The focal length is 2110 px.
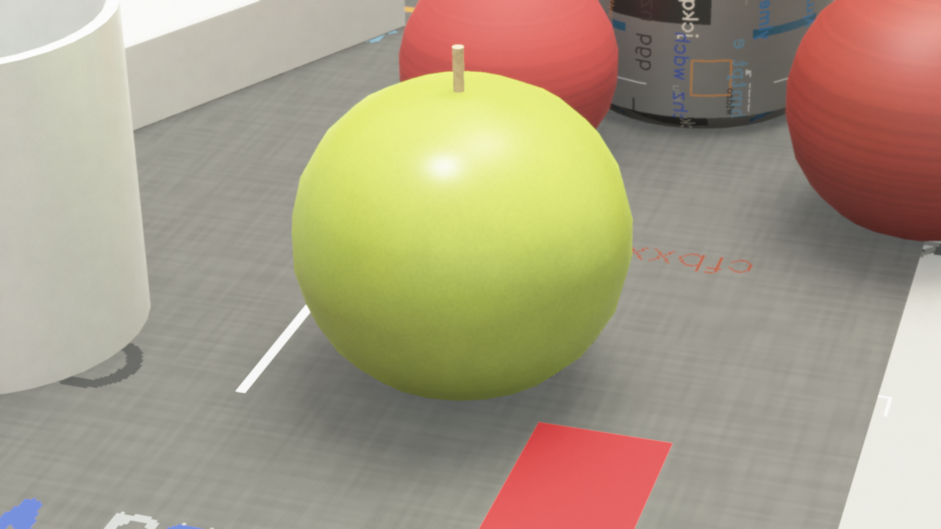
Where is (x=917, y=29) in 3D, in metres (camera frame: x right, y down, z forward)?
(0.107, -0.056, 0.507)

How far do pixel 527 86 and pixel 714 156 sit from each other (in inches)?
5.42

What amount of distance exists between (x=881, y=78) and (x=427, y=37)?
0.12m

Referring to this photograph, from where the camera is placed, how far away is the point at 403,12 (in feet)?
2.23

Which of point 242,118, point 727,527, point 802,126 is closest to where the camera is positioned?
point 727,527

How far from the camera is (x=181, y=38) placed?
0.61 meters

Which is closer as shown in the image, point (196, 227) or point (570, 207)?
point (570, 207)

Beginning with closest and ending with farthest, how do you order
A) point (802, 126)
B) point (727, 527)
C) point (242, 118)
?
1. point (727, 527)
2. point (802, 126)
3. point (242, 118)

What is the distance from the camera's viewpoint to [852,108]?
0.51 metres

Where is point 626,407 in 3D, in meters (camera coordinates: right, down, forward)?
(0.035, 0.032, 0.474)

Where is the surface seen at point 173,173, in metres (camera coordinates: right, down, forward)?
(-0.083, -0.025, 0.587)

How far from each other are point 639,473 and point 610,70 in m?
0.15

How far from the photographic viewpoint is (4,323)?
47.6 centimetres

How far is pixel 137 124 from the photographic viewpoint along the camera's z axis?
2.009ft

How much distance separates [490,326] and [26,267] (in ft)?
0.36

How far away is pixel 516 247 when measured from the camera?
17.20 inches

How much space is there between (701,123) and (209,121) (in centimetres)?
14.3

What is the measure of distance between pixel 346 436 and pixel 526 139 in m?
0.08

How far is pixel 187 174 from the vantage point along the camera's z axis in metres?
0.59

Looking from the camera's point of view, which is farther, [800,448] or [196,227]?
[196,227]

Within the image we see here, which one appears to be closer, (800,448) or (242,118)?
(800,448)

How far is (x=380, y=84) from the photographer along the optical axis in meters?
0.64

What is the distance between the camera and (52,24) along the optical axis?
51.5cm
